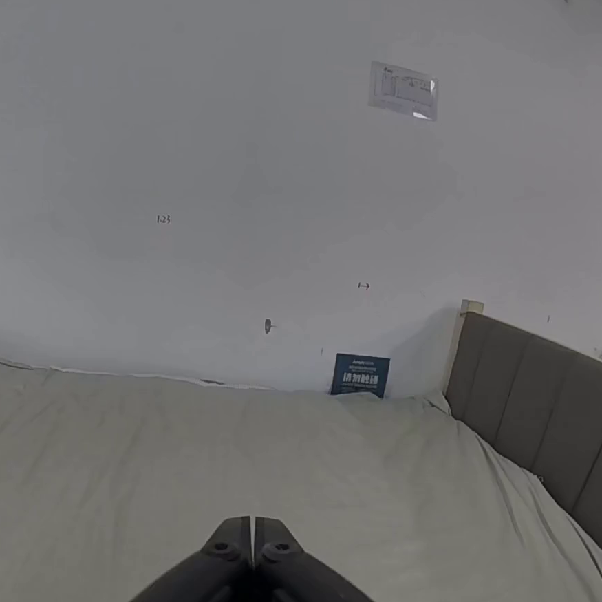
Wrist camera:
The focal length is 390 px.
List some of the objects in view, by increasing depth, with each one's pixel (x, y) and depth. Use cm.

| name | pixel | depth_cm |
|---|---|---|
| white paper sign | [395, 89] | 99.0 |
| dark blue book | [352, 373] | 122.3 |

